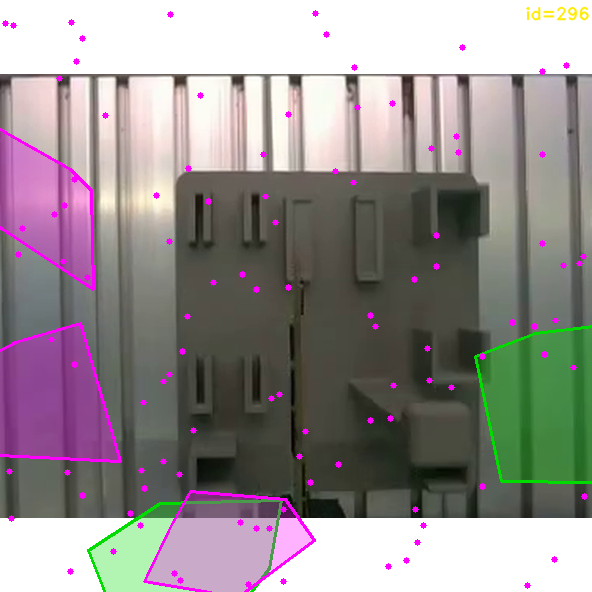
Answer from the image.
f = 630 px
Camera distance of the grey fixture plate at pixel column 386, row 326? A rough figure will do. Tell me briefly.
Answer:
I'd say 430 mm.
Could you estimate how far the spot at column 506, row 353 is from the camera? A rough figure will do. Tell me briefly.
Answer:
447 mm from the camera.
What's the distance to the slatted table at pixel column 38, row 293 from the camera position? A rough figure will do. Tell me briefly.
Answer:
The slatted table at pixel column 38, row 293 sits about 412 mm away.
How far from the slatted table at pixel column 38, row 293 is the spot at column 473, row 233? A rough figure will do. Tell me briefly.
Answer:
Just about 291 mm.
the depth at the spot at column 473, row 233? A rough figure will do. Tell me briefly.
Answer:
It's roughly 412 mm from the lens.
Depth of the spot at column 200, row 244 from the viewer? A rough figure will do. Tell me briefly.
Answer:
Its depth is about 416 mm.
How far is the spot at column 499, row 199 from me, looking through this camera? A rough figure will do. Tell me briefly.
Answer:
446 mm from the camera.
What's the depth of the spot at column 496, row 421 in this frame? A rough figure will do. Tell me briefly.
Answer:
It's roughly 446 mm from the lens.
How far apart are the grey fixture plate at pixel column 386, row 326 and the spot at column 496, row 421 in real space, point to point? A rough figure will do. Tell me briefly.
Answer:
It comes to 104 mm.
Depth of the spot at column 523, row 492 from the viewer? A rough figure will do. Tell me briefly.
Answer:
Approximately 449 mm.
